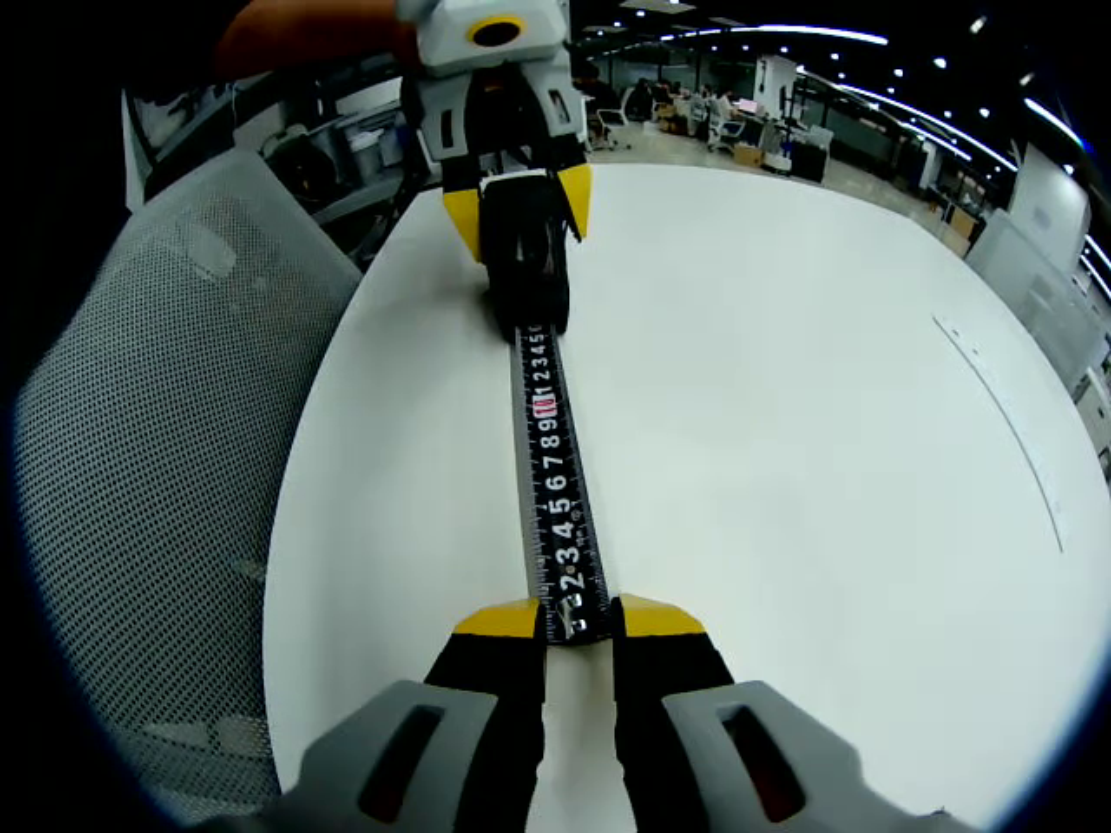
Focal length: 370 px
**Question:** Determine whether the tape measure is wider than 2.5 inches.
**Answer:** No.

